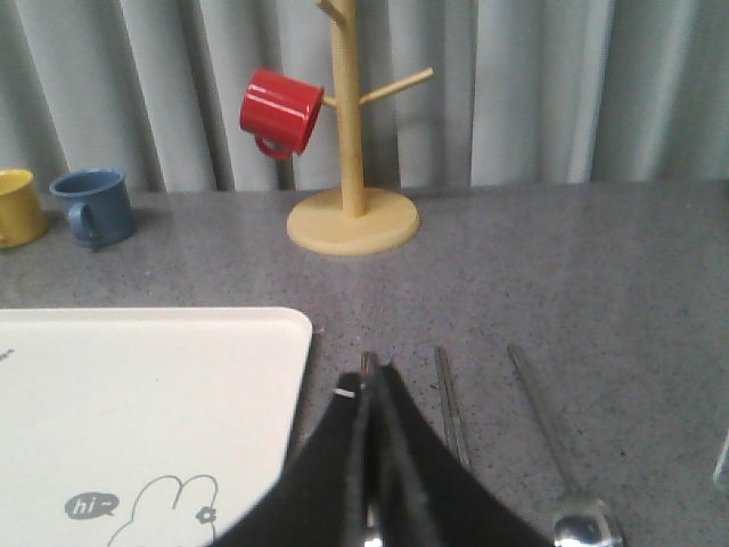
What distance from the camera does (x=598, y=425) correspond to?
370mm

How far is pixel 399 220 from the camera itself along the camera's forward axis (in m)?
0.605

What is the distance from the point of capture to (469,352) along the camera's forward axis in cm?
43.6

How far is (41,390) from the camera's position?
1.373ft

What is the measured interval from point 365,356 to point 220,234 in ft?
0.875

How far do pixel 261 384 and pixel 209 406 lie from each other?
39 millimetres

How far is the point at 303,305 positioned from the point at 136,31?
1.286ft

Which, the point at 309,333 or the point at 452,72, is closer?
the point at 309,333

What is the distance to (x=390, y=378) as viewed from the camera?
108 mm

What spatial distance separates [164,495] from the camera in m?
0.339

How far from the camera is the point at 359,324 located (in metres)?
0.473

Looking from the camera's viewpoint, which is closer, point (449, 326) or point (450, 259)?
point (449, 326)

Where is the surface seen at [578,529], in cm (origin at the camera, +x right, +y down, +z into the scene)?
(11.7, 14.5, 30.6)

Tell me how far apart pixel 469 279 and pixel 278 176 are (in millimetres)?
330

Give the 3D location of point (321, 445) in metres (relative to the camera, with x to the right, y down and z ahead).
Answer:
(-0.006, 0.028, 0.084)

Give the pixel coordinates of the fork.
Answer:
(370, 362)

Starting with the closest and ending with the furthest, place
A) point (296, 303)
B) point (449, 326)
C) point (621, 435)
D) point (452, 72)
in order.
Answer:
point (621, 435)
point (449, 326)
point (296, 303)
point (452, 72)

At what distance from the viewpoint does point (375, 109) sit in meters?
0.689
